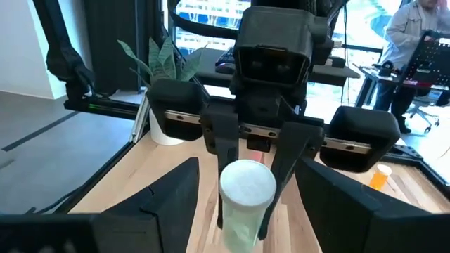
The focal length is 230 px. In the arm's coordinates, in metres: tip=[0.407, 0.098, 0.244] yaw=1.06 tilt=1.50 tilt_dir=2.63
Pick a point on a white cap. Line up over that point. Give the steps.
White cap: at (247, 178)
Where the gripper would land: (251, 169)
Error right in the image: about -0.002 m
Error up in the image: about -0.005 m
Image right, in the arm's axes = (cos(yaw), sin(yaw)) = (cos(1.06), sin(1.06)) = (0.489, 0.872)
Image up, in the arm's axes = (-sin(yaw), cos(yaw)) = (-0.872, 0.489)
Move = error right * image right + error up * image up = -0.002 * (0.489, 0.872) + (-0.005) * (-0.872, 0.489) = (0.003, -0.004) m
New position = tip + move = (0.407, 0.098) + (0.003, -0.004) = (0.410, 0.094) m
Length of the move = sqrt(0.003^2 + (-0.004)^2) = 0.005 m
Lined up to begin with (within 0.02 m)? 0.005 < 0.02, so yes
